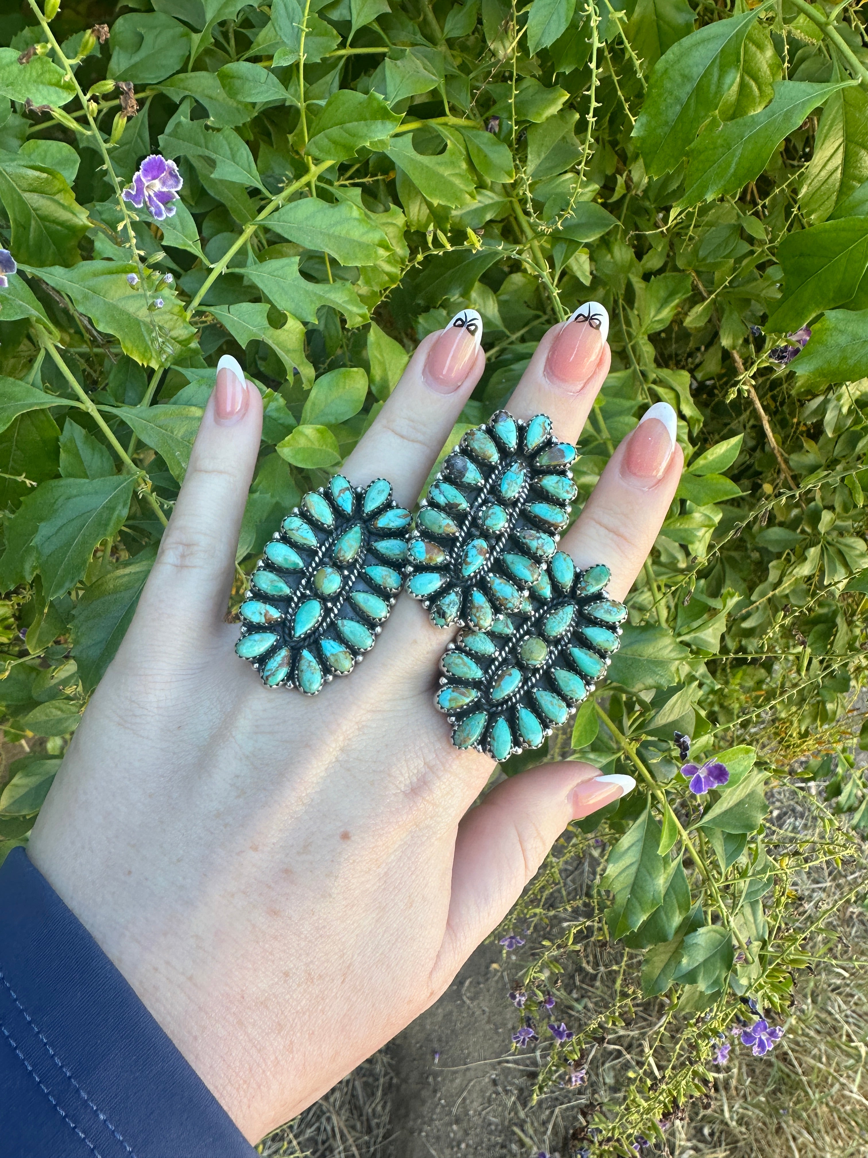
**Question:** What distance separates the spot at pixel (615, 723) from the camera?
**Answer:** It's roughly 35.6 cm from the lens.

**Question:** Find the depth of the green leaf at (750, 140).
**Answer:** Around 24.0 cm.

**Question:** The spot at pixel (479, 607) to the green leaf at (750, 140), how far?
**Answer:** They're about 13.1 cm apart.

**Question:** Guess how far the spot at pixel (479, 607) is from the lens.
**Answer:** 27.2 cm.

